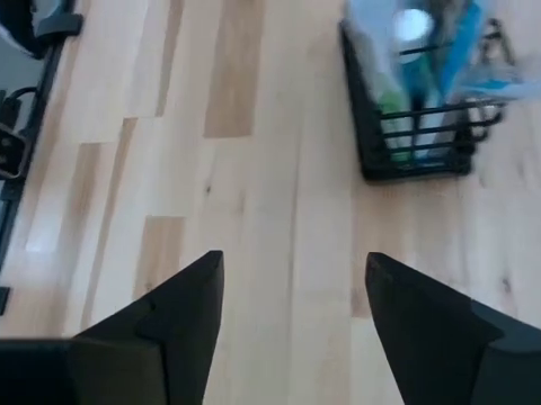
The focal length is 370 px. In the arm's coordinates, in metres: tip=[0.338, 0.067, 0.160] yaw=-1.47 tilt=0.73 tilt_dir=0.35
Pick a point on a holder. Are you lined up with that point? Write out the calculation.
Holder: pixel (452, 159)
Where the gripper would land if it went straight down: (326, 306)
Offset right in the image ≈ 0.095 m
Offset up in the image ≈ 0.098 m
Image right, in the arm's axes = (cos(yaw), sin(yaw)) = (cos(-1.47), sin(-1.47)) = (0.101, -0.995)
Image up, in the arm's axes = (-sin(yaw), cos(yaw)) = (0.995, 0.101)
Move = offset right * image right + offset up * image up = 0.095 * (0.101, -0.995) + 0.098 * (0.995, 0.101) = (0.107, -0.085) m
Goal = tip + move = (0.338, 0.067) + (0.107, -0.085) = (0.445, -0.018) m
Distance to move = sqrt(0.107^2 + (-0.085)^2) = 0.137 m
Lined up (within 0.02 m)? 0.137 >= 0.02, so no
